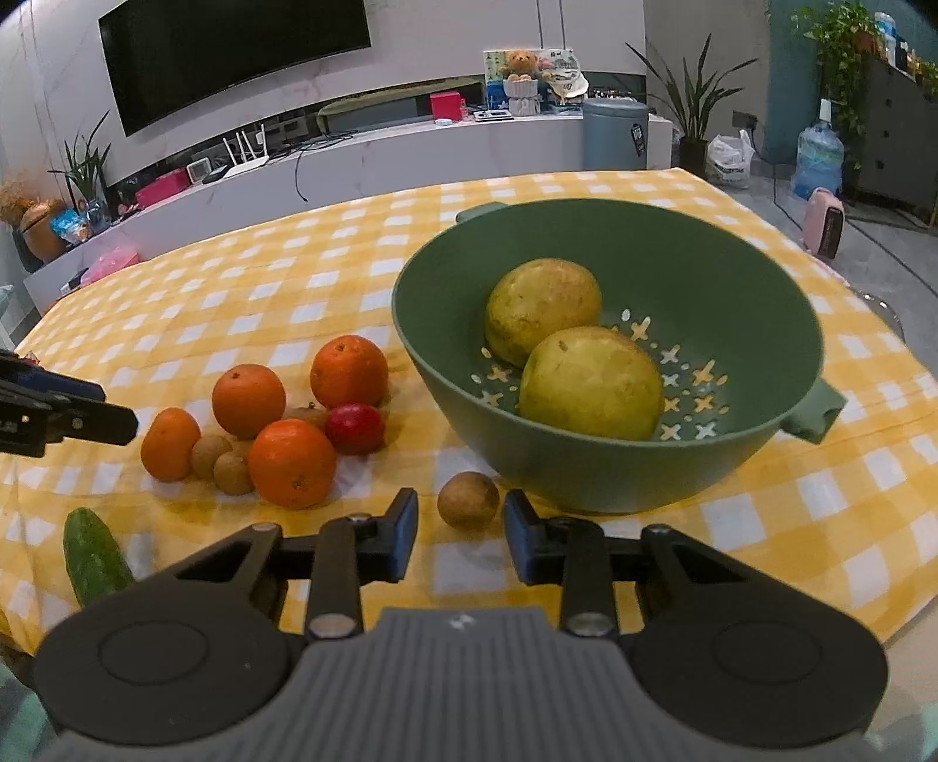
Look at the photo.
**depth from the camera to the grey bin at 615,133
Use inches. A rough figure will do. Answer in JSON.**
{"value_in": 50}

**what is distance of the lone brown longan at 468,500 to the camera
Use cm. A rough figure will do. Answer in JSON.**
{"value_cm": 18}

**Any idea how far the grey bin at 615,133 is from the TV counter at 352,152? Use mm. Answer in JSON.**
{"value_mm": 983}

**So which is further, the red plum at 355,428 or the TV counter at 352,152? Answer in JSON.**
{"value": "TV counter"}

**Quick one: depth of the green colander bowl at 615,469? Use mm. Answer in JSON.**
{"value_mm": 131}

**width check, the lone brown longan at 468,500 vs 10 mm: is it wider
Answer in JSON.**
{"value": true}

